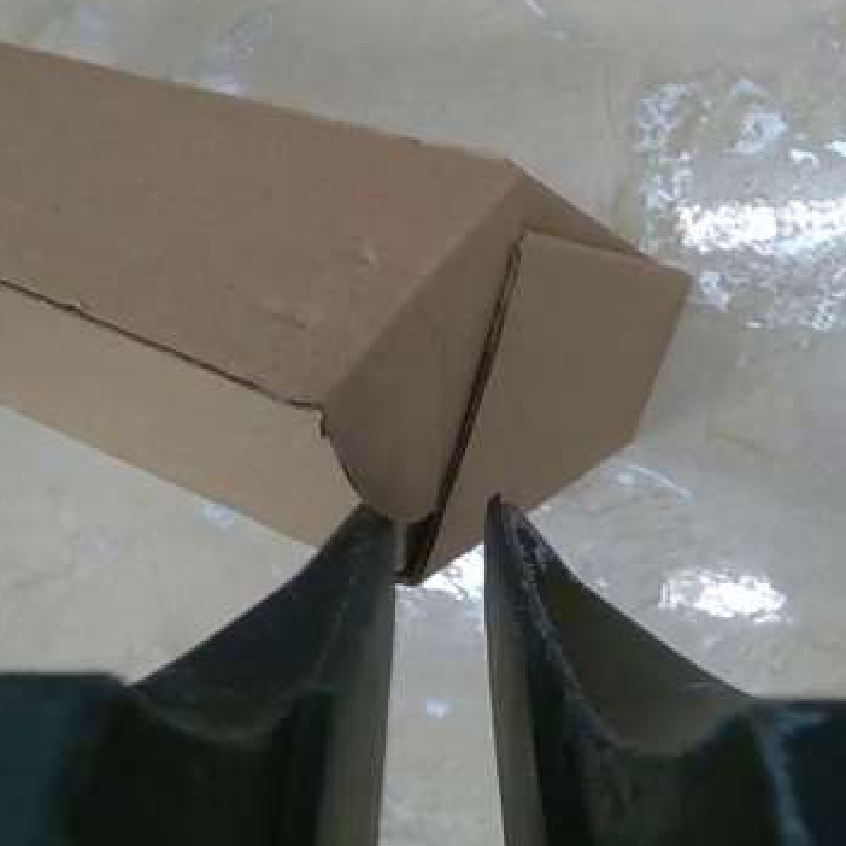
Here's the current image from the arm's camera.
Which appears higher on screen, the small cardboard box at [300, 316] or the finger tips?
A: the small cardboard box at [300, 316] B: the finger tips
A

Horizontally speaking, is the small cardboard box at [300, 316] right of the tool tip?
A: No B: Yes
A

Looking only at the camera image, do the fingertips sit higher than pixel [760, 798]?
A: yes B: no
A

